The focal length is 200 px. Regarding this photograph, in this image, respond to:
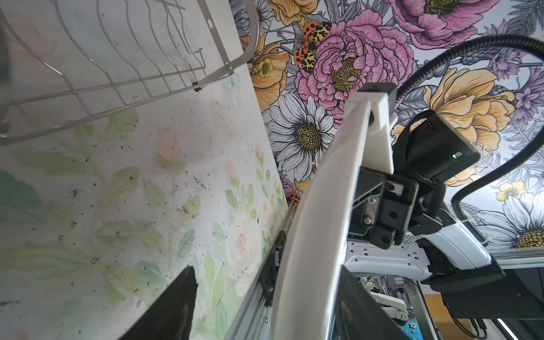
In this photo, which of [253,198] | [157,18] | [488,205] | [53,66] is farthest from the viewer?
[488,205]

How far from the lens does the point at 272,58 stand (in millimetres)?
729

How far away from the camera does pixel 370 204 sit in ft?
0.638

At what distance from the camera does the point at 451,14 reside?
22.17 inches

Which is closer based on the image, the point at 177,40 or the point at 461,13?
the point at 177,40

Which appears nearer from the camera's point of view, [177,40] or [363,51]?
[177,40]

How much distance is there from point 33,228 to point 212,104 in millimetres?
323

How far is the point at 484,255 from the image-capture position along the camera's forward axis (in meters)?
0.363

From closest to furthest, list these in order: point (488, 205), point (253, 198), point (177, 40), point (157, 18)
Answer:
point (157, 18)
point (177, 40)
point (253, 198)
point (488, 205)

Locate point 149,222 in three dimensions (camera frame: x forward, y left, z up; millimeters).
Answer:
(227, 142, -56)

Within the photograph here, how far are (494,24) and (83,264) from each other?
0.960 meters

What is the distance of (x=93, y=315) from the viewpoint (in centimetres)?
16.4

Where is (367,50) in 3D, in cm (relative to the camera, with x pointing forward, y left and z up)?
(63.8, -30.5, 35.9)

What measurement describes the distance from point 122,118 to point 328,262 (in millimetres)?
259

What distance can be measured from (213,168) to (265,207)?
0.724 ft

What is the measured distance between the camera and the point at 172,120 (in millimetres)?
297

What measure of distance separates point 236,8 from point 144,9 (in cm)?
53.9

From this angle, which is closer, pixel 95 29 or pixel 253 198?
pixel 95 29

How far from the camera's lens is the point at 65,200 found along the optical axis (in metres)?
0.162

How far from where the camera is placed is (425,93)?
2.036ft

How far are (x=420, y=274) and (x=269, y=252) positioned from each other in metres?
0.325

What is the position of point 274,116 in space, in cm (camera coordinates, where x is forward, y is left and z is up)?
(77.0, -0.6, 19.4)

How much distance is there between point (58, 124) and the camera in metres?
0.168
